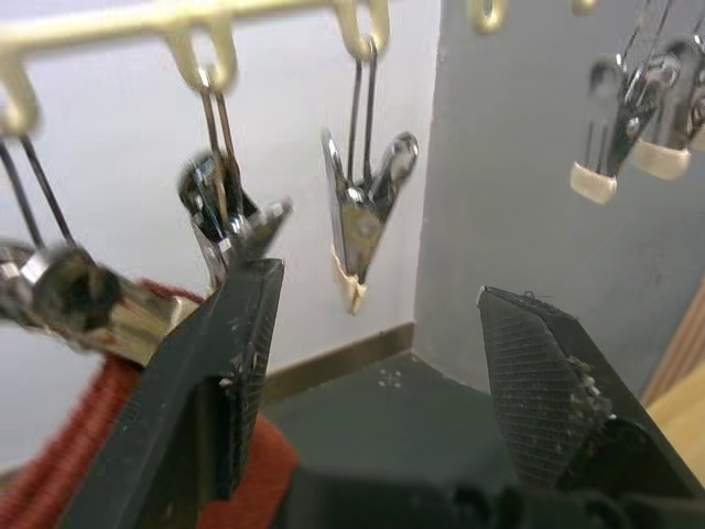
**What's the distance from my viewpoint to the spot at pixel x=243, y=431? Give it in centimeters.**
The camera is 6.9 centimeters from the spot at pixel x=243, y=431.

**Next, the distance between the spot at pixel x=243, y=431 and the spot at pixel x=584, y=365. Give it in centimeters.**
They're about 5.7 centimeters apart.

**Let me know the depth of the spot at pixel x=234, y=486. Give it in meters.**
Around 0.073 meters.

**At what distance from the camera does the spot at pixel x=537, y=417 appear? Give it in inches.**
3.0 inches, roughly.

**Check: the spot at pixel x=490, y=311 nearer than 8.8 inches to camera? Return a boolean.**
True

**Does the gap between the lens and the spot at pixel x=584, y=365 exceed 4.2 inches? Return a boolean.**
False

